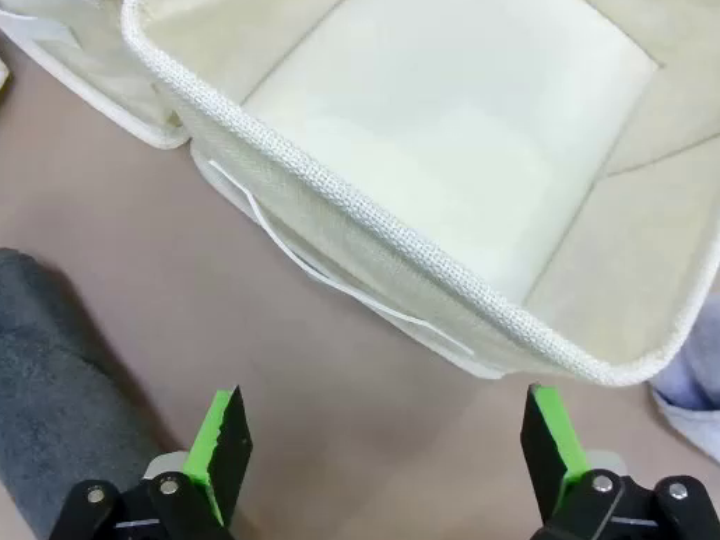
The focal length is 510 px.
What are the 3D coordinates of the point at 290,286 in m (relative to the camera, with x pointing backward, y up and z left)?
(-0.267, -0.009, 0.037)

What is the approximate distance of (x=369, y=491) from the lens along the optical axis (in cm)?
25.4

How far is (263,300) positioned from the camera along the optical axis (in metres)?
0.26

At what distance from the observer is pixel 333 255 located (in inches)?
7.78

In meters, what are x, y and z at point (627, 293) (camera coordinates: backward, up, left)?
(-0.184, -0.010, -0.106)

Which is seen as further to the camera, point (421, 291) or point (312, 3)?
point (312, 3)

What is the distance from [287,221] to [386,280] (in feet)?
0.15

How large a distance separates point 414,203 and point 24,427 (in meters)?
0.23

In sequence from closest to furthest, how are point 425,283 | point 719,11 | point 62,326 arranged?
1. point 425,283
2. point 62,326
3. point 719,11

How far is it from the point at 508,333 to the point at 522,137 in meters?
0.19

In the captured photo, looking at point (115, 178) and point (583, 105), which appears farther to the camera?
point (583, 105)

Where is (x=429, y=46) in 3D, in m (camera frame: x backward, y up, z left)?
(-0.298, 0.140, -0.043)

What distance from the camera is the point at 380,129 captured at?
11.17 inches

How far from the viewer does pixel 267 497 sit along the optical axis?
248 mm

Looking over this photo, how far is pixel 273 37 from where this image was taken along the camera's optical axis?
25.3 centimetres

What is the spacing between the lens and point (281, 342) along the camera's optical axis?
0.26 m

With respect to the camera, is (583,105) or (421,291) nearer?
(421,291)

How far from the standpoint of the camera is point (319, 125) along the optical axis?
0.28 m

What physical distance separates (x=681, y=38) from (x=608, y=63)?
0.06 meters

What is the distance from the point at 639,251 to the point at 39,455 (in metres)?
0.27

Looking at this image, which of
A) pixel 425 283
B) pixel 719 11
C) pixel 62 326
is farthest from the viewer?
pixel 719 11

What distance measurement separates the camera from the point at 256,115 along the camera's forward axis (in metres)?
0.27

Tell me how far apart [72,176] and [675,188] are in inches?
12.54
